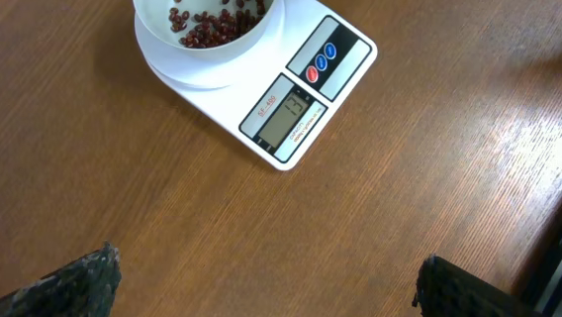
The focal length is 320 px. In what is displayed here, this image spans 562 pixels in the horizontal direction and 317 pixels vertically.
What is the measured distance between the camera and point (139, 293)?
0.298m

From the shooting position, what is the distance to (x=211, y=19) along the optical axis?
0.290 meters

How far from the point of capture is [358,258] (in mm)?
294

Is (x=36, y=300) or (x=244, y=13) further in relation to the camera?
(x=244, y=13)

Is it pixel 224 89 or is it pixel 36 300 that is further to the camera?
pixel 224 89

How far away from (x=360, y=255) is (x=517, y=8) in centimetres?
29.2

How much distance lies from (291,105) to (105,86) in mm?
201

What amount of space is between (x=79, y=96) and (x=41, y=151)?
0.069m

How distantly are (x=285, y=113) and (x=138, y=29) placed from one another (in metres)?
0.161

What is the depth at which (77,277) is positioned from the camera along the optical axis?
7.4 centimetres

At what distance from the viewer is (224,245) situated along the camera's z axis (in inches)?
11.86

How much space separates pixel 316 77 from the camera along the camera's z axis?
0.999ft

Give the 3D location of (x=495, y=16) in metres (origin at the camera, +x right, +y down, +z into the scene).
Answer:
(0.216, -0.143, 0.324)

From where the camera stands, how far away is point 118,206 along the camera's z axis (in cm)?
31.3

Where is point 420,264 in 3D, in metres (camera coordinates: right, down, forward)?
(0.125, 0.096, 0.290)

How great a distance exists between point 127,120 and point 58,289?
290 millimetres

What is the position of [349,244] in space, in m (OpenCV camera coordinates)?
(0.063, 0.078, 0.296)

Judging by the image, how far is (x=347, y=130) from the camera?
12.33 inches

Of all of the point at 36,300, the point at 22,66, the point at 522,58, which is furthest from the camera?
the point at 22,66

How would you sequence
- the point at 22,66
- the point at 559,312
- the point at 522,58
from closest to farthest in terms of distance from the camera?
the point at 559,312 → the point at 522,58 → the point at 22,66

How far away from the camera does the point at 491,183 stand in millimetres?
299

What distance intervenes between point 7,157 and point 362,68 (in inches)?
14.77
